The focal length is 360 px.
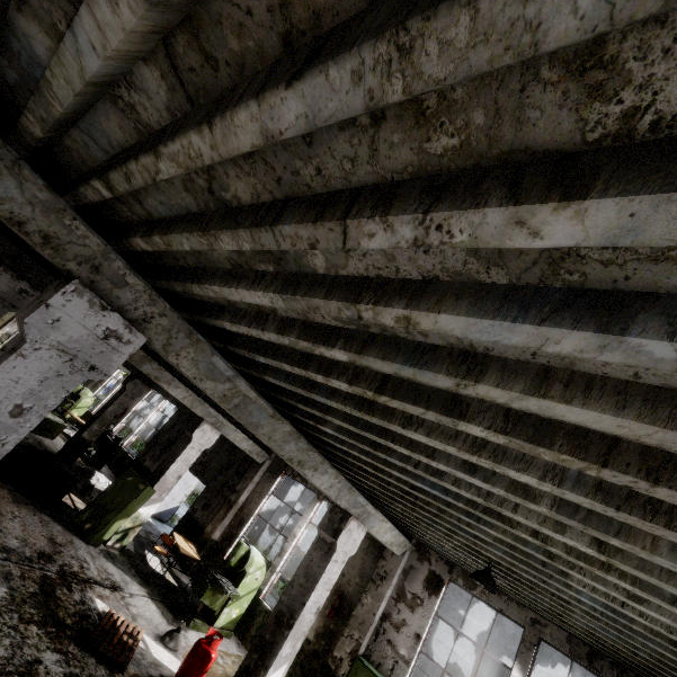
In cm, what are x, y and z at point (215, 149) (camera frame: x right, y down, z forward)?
(-56, -87, 168)

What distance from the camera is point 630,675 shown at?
6.26 metres

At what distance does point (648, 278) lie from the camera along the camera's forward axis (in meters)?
1.19

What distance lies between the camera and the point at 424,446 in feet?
11.5

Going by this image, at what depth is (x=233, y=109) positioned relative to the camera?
4.70 ft

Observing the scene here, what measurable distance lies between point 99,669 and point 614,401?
7894mm

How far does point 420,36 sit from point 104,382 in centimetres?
2829

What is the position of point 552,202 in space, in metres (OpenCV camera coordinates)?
(0.60, -0.38, 1.02)

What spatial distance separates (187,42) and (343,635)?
422 inches

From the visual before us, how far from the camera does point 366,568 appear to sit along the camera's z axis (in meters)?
9.34

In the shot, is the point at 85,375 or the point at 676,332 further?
the point at 85,375

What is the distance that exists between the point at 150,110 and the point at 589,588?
5771mm

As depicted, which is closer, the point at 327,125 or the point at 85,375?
the point at 327,125

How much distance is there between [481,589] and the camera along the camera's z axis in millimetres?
7994

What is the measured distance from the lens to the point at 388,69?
999 millimetres

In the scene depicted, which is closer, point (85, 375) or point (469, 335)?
point (469, 335)

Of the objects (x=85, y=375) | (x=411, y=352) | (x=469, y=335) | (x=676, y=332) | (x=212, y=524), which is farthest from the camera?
(x=212, y=524)

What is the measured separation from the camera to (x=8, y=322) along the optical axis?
34.8 meters

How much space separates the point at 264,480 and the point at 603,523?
38.7 feet

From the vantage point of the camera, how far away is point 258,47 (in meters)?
1.36

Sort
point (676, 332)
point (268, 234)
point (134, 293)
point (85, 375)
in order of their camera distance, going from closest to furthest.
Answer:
point (676, 332), point (268, 234), point (85, 375), point (134, 293)

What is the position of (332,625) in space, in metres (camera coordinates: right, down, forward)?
(-0.13, 7.12, 8.79)

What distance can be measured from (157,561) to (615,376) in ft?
43.1
